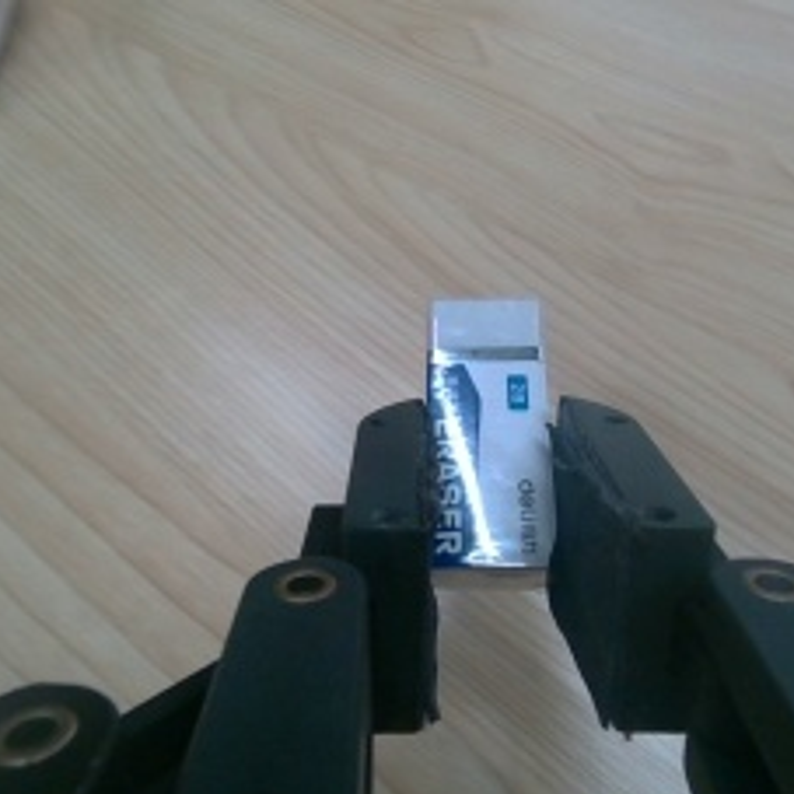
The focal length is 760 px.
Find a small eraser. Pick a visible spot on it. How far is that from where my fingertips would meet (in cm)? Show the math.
Where the fingertips would meet: pixel (485, 463), depth ≈ 11.2 cm
Small eraser: pixel (484, 442), depth ≈ 9.3 cm
Forward = object depth - fingertip depth = 9.3 - 11.2 = -1.9 cm
Right of the fingertips ≈ -0.2 cm
Down from the fingertips ≈ -0.4 cm
Straight-line distance = √(forward² + right² + down²) = √((-1.9)² + (-0.2)² + (-0.4)²) = 2.0 cm
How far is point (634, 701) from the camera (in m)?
0.08
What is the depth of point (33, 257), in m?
0.20
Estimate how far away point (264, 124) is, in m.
0.21
